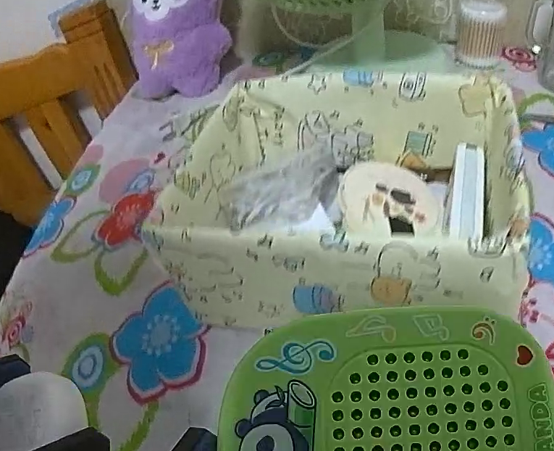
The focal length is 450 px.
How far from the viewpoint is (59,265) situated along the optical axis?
39.6cm

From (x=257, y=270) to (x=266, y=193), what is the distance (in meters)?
0.073

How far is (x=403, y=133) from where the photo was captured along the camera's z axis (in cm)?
31.2

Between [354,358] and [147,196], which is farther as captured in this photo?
[147,196]

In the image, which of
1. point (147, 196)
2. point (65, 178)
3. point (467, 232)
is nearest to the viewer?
point (467, 232)

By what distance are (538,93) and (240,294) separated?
0.396 m

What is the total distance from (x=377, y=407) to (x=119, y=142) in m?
0.496

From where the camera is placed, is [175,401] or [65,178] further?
[65,178]

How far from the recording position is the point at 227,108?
0.311 meters

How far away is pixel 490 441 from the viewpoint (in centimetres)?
9.0

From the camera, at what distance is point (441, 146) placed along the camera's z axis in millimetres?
310

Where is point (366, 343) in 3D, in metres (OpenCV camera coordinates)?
(0.023, 0.031, 0.112)

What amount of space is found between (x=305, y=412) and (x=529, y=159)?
34.1cm

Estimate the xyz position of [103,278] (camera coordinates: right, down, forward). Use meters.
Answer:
(-0.152, 0.038, 0.365)

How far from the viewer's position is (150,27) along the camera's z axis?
0.498 metres

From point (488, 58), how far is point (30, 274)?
0.552m

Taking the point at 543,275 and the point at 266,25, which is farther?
the point at 266,25

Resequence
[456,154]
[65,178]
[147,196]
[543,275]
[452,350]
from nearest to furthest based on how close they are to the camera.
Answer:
[452,350]
[543,275]
[456,154]
[147,196]
[65,178]

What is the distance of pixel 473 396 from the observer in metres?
0.097

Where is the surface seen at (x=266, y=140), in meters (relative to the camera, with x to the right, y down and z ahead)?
(-0.010, -0.068, 0.356)

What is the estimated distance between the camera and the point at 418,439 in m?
0.094

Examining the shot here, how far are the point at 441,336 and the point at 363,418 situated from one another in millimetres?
30

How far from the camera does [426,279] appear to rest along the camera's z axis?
196mm
